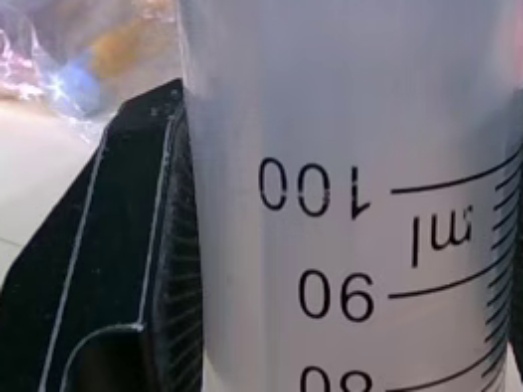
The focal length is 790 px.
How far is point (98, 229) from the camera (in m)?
0.068
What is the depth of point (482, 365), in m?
0.079
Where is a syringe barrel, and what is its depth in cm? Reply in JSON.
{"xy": [358, 8], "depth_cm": 6.5}
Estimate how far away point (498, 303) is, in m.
0.078
